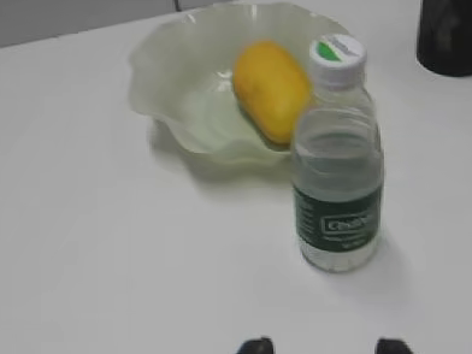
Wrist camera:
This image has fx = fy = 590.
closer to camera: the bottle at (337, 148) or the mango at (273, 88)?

The bottle.

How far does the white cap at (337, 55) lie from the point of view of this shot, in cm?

31.9 cm.

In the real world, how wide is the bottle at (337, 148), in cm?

5.4 cm.

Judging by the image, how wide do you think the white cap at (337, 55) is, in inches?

1.2 in.

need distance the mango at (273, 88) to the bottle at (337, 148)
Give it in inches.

6.7 in.

